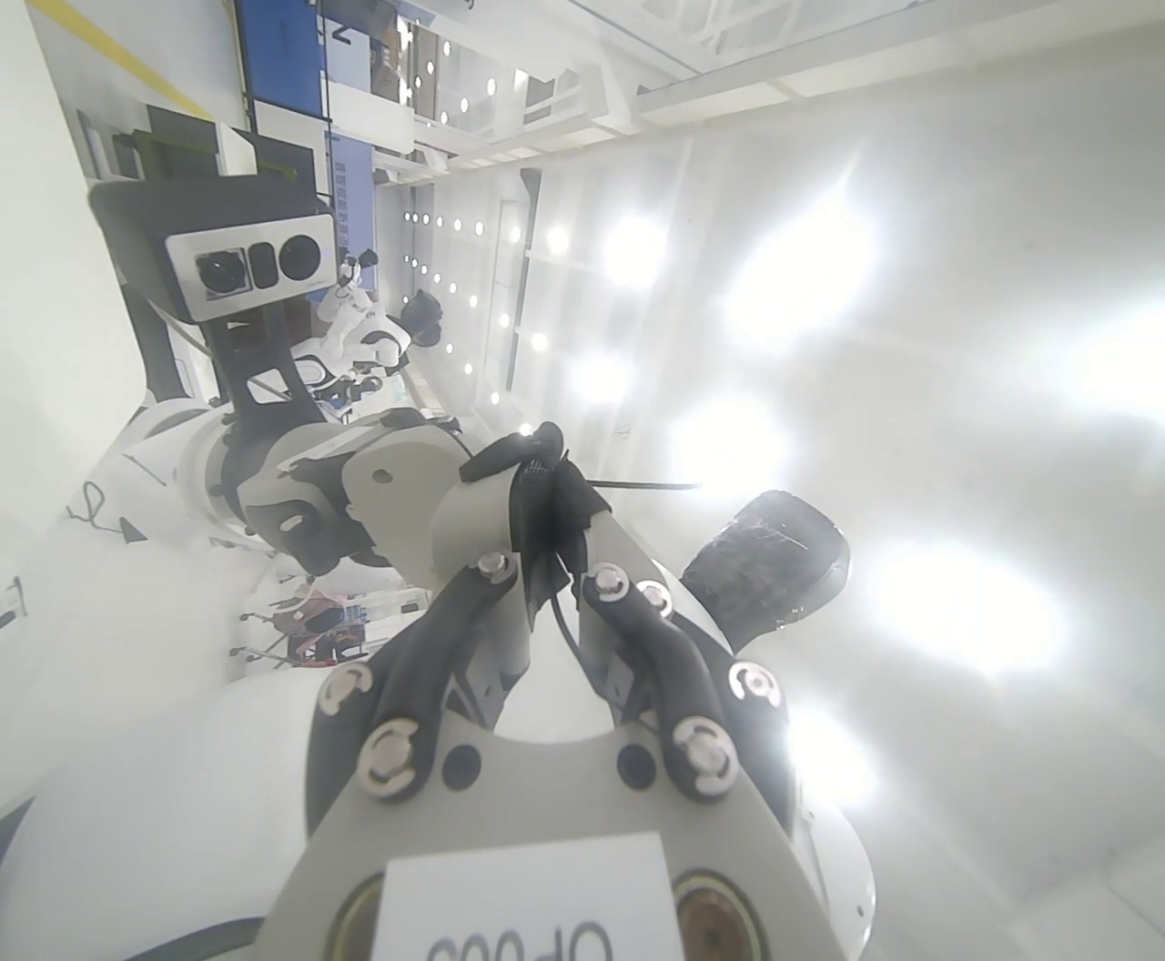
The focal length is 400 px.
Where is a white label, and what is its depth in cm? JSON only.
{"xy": [596, 899], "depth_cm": 5.0}
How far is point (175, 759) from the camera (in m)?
0.299
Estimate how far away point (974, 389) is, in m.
2.426
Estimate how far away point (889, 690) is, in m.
2.853
